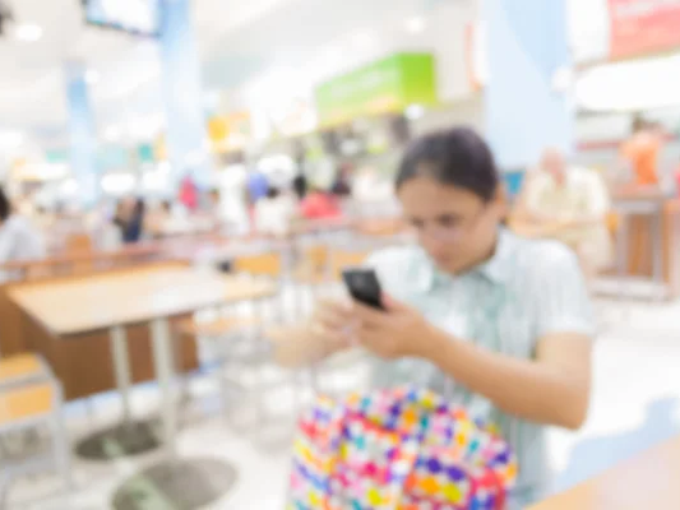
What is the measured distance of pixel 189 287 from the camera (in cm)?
317

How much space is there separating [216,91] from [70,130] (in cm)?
417

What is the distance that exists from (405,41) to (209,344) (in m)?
7.41

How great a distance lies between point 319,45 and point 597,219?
873cm

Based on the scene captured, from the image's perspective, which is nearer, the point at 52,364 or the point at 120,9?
the point at 52,364

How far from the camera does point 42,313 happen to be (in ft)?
8.90

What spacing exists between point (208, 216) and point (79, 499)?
22.0 ft

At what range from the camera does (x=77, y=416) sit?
3.98 metres

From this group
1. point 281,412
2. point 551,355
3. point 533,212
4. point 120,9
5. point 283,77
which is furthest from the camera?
point 283,77

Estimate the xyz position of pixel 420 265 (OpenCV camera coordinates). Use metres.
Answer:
(0.17, 0.02, 1.20)

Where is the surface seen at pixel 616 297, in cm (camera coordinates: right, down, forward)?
(302, 47, 614)

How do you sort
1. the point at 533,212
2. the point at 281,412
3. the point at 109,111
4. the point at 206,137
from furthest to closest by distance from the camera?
the point at 109,111
the point at 206,137
the point at 533,212
the point at 281,412

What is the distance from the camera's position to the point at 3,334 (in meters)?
3.75

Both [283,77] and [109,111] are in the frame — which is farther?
[109,111]

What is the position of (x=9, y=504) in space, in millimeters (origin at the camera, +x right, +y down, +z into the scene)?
(-1663, 1255, 2813)

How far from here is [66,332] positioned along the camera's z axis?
2.27 m

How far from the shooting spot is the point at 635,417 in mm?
3191

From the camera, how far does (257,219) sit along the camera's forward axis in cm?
841

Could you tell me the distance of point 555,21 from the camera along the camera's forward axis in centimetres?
548

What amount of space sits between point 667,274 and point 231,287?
4.74 m

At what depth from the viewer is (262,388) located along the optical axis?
140 inches

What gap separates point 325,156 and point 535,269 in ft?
40.6

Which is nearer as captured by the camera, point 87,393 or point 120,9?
point 87,393
